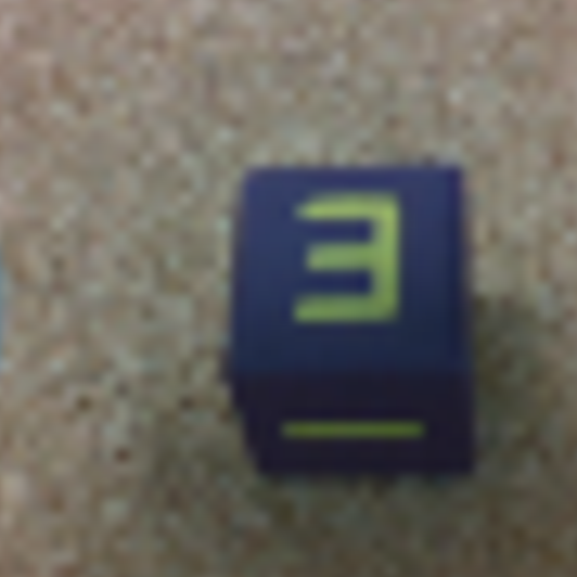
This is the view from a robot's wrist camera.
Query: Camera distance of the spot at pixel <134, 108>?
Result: 26.2 cm.
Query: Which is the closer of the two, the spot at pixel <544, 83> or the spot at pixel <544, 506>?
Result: The spot at pixel <544, 506>.
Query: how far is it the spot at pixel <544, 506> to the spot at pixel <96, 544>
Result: 6.9 cm.
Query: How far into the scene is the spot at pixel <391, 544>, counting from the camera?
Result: 20.3 cm.
